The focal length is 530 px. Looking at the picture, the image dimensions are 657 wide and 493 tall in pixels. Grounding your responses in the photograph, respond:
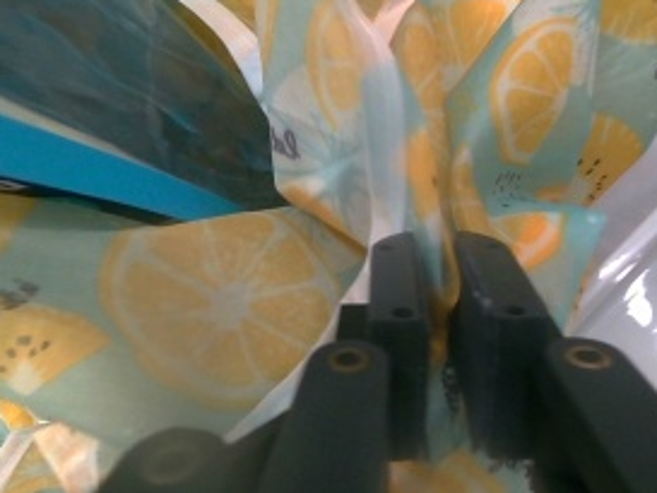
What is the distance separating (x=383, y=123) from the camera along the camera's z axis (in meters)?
0.105

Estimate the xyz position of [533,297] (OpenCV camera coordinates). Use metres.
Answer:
(0.030, 0.007, 0.074)

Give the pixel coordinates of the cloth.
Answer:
(229,292)

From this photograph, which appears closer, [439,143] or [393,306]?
[393,306]

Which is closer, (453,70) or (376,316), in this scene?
(376,316)

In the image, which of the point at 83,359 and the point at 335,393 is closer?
the point at 335,393

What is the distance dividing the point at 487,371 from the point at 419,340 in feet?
0.035

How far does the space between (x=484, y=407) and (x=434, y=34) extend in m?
0.079

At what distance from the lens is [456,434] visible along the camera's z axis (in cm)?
8.8

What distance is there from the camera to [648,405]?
0.179 feet

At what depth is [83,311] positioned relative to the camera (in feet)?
0.332

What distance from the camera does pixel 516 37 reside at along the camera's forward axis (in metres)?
0.099

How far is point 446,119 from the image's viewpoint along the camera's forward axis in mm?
109

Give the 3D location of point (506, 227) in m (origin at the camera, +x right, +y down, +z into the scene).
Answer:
(0.039, -0.004, 0.110)

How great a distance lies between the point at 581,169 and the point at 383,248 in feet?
0.196

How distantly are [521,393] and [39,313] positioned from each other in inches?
3.27

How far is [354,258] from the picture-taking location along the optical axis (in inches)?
5.13

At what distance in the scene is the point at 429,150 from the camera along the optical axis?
10.2 centimetres
